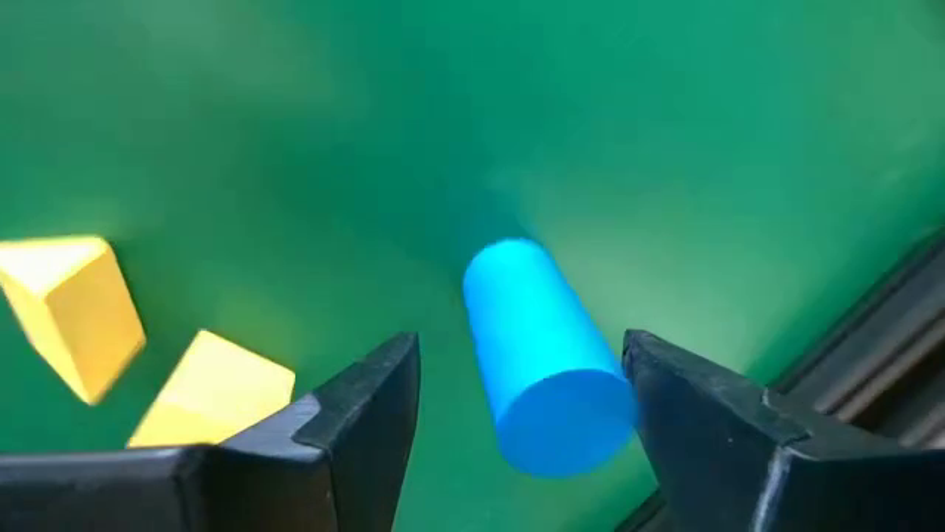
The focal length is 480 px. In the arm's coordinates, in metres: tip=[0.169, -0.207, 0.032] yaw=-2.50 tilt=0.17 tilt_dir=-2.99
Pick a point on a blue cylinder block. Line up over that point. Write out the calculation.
Blue cylinder block: pixel (535, 355)
Where the gripper would land: (528, 351)
Offset right in the image ≈ -0.002 m
Offset up in the image ≈ 0.008 m
Image right, in the arm's axes = (cos(yaw), sin(yaw)) = (cos(-2.50), sin(-2.50)) = (-0.801, -0.598)
Image up, in the arm's axes = (-sin(yaw), cos(yaw)) = (0.598, -0.801)
Move = offset right × image right + offset up × image up = -0.002 × (-0.801, -0.598) + 0.008 × (0.598, -0.801) = (0.006, -0.005) m
Target = tip + move = (0.169, -0.207) + (0.006, -0.005) = (0.175, -0.212) m
Distance to move = √(0.006² + (-0.005)²) = 0.008 m
Lined up already (within 0.02 m)? 0.008 < 0.02, so yes
